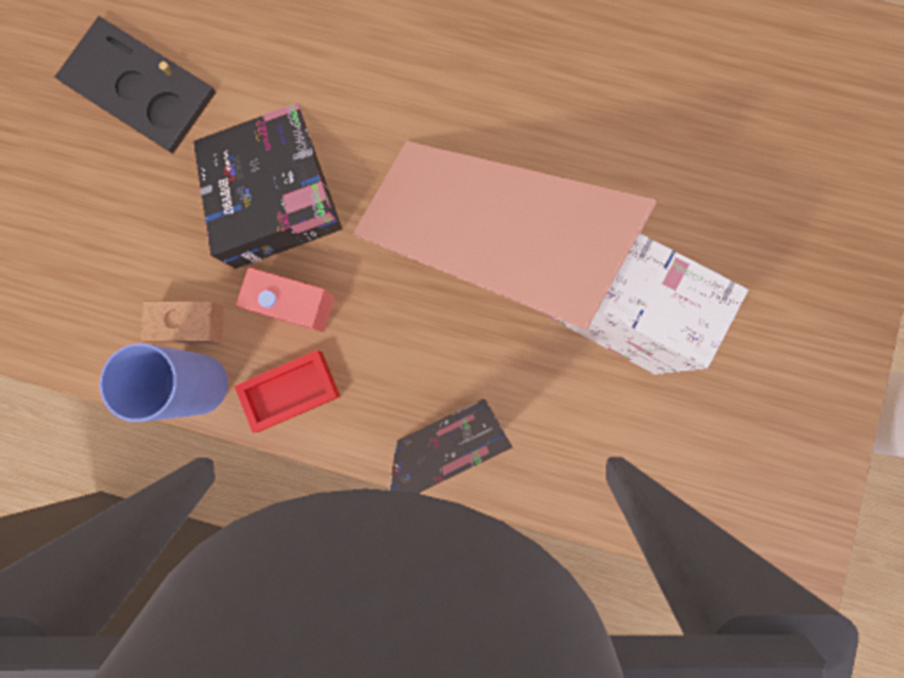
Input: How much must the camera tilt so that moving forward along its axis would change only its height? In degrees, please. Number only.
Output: 6
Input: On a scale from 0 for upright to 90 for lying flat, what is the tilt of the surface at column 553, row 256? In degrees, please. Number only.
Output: 58
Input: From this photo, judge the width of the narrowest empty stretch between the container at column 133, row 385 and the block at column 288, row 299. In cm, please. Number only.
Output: 5.5
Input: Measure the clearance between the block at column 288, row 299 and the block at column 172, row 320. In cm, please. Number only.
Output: 2.8
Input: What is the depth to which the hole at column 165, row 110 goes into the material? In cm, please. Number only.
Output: 0.7
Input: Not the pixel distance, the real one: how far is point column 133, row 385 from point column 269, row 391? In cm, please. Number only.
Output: 11.0
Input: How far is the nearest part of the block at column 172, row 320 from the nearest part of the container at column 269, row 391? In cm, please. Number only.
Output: 4.5
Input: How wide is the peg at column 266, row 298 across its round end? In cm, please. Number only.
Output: 1.4
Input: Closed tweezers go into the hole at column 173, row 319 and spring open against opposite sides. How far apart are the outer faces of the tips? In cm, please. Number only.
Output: 1.8
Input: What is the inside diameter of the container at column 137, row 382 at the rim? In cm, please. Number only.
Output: 5.6
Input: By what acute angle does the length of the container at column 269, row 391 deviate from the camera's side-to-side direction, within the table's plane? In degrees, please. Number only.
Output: 23
